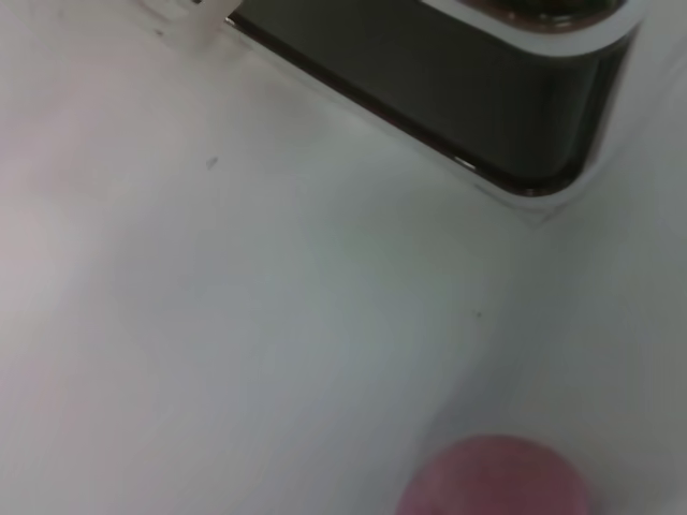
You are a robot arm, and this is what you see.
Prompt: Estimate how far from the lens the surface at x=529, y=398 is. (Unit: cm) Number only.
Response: 22.1

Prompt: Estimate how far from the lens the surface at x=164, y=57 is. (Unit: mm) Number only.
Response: 293

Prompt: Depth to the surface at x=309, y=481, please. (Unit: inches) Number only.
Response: 9.0

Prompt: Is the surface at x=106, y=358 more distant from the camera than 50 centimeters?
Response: No.

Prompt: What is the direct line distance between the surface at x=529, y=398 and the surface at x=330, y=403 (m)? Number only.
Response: 0.067

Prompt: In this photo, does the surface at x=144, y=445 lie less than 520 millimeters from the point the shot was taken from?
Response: Yes.

